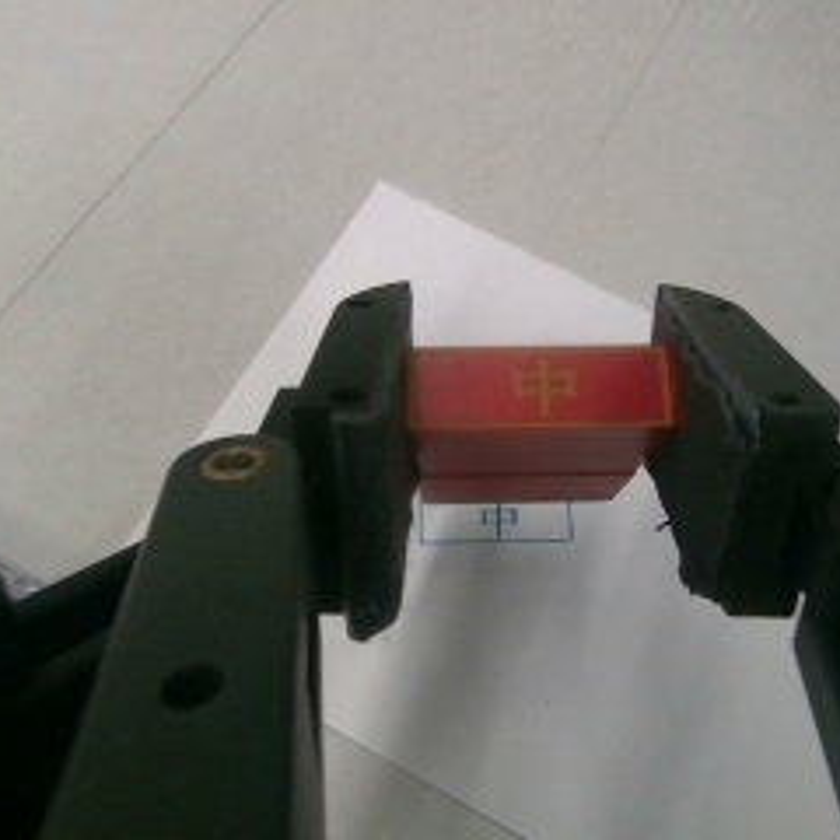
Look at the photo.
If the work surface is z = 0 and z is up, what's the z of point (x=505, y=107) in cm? 0.0 cm
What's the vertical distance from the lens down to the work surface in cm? 14.7 cm
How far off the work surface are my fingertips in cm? 4.8 cm
